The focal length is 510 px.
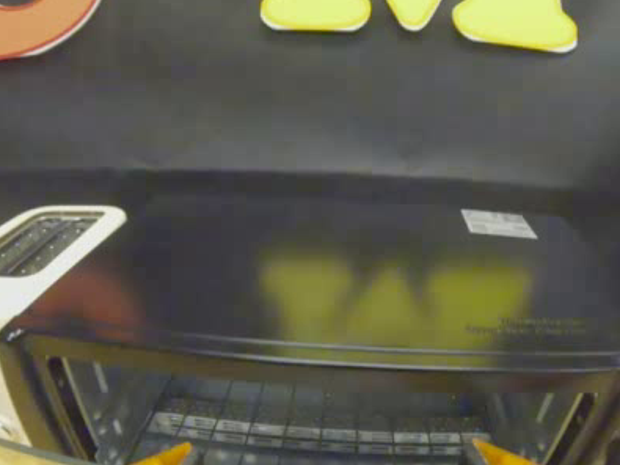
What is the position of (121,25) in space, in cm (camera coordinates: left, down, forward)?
(21.4, -26.9, 49.7)

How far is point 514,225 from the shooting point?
1.113ft

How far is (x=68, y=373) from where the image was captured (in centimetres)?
21.9

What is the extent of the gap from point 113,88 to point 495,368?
0.513m

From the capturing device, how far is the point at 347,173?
541mm

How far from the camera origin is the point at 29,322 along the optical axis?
0.663ft

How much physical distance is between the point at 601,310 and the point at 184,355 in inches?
7.74

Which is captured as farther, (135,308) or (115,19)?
(115,19)

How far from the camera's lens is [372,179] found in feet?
1.777

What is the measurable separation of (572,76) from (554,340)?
17.27 inches

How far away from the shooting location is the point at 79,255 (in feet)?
1.145

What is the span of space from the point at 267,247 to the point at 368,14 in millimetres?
354

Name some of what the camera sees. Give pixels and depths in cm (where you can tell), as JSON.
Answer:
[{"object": "toaster oven", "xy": [353, 380], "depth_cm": 18.4}, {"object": "white toaster", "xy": [8, 294], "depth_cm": 29.1}, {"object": "wire rack", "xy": [322, 435]}]

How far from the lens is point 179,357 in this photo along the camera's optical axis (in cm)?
18.9

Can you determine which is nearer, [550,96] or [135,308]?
[135,308]

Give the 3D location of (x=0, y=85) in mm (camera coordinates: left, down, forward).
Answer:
(381, -212, 511)

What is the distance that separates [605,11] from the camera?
0.461 metres

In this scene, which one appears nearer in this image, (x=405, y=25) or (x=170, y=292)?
(x=170, y=292)
